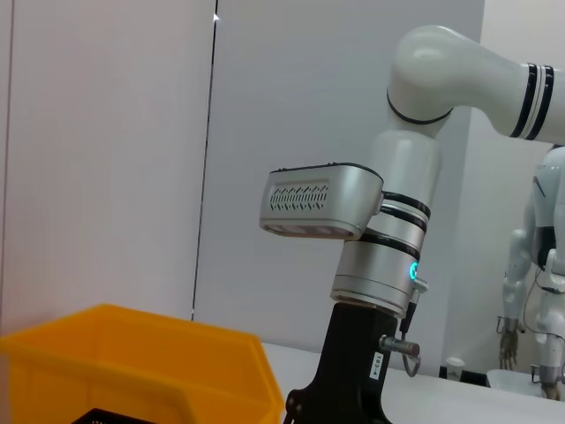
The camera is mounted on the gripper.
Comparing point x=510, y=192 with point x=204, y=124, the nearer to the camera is point x=204, y=124.
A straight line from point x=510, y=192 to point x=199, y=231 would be one hundred ninety-six centimetres long.
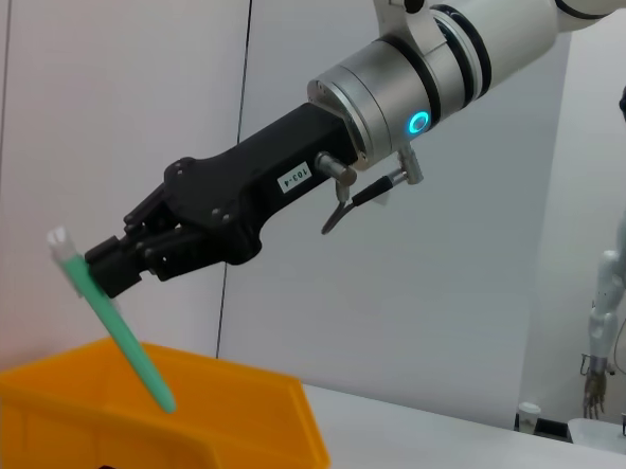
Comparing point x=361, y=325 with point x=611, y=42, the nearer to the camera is point x=361, y=325.
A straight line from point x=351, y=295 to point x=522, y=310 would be twenty-one centimetres long.
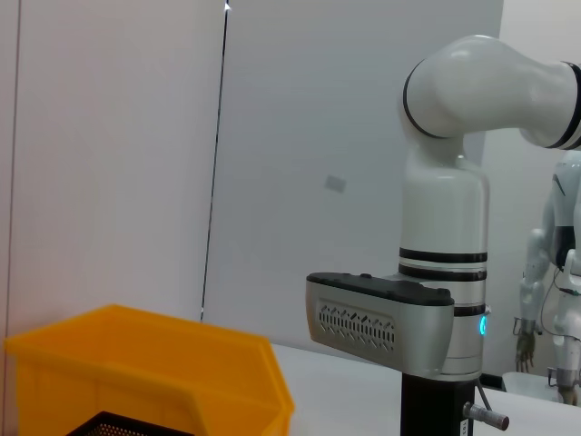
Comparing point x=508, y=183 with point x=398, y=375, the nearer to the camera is point x=398, y=375.
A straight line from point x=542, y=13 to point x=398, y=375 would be two hundred thirteen centimetres long.
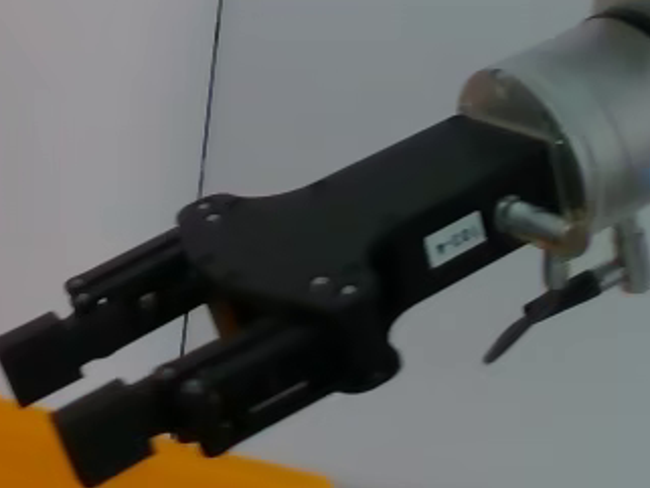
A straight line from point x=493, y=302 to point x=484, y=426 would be eight centimetres long.
